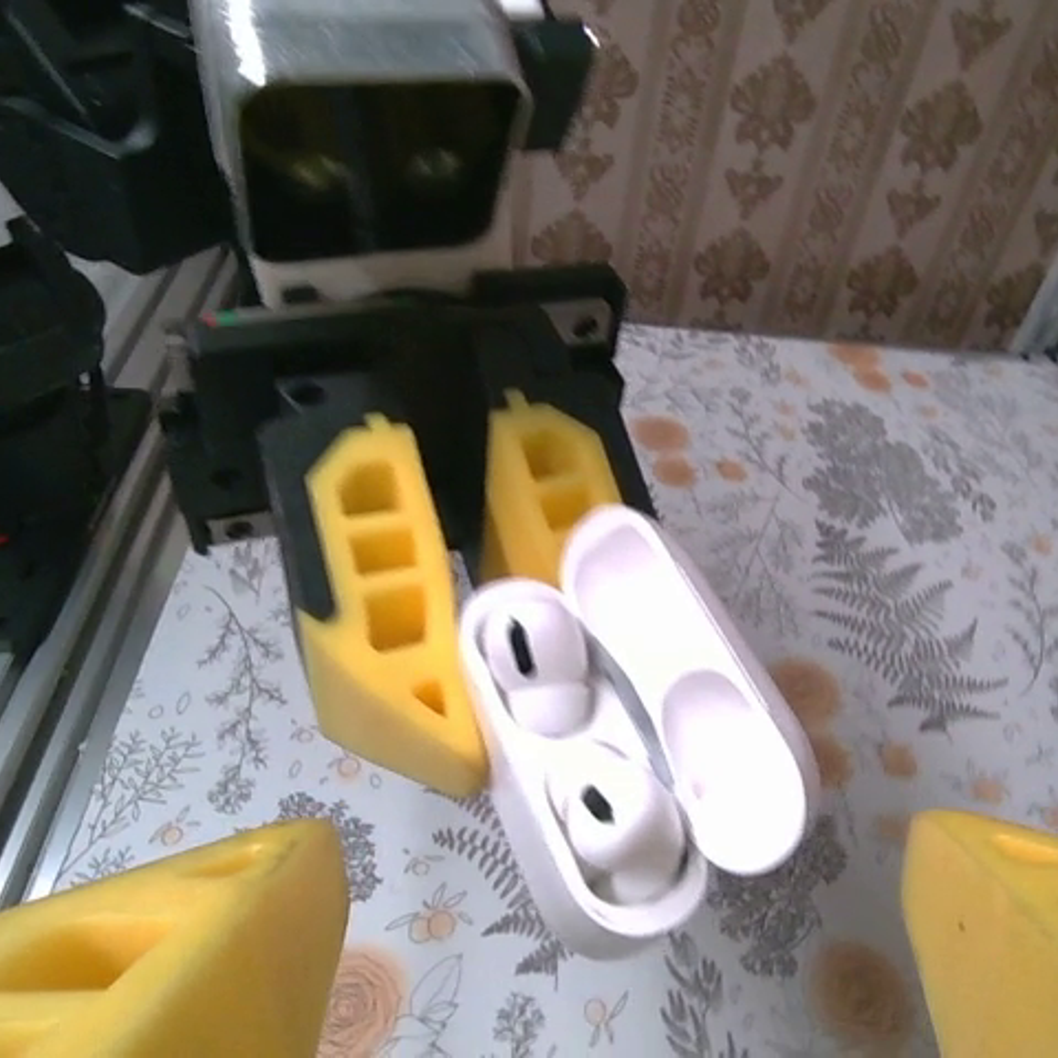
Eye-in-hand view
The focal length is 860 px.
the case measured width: 4.8 cm
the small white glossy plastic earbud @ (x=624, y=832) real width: 1.6 cm
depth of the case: 12.3 cm
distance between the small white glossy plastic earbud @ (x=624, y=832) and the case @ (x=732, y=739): 2.1 cm
